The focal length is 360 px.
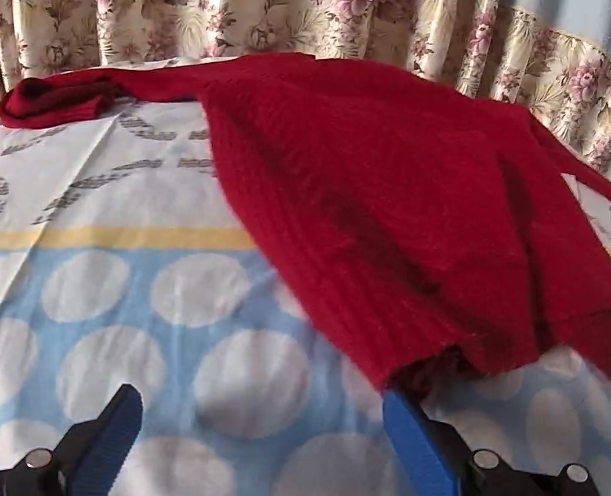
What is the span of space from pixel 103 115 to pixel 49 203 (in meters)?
0.163

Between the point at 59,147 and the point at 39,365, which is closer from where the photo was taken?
the point at 39,365

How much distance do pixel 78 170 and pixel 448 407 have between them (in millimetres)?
292

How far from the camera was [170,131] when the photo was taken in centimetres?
29.3

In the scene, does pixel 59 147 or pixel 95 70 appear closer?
pixel 59 147

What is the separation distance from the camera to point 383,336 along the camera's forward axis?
0.129m

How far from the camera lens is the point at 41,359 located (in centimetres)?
12.0

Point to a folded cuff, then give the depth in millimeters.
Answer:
[57, 98], 294 millimeters

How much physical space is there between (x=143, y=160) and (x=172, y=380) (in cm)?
18.7

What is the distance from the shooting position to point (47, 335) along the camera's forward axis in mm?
129

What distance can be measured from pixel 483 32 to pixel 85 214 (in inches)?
31.71

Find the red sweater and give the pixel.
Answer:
(376, 185)

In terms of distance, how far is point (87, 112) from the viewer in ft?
0.992

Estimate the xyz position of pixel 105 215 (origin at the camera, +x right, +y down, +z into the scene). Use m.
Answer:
(-0.123, -0.023, 0.197)

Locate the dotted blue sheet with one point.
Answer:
(28, 348)

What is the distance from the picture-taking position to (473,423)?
0.134 metres

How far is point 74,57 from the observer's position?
2.033ft

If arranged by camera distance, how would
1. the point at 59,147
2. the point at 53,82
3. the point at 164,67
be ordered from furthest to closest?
the point at 164,67, the point at 53,82, the point at 59,147

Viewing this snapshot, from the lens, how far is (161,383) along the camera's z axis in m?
0.127

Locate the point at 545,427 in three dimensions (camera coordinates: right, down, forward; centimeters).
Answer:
(12.7, 8.5, 13.5)
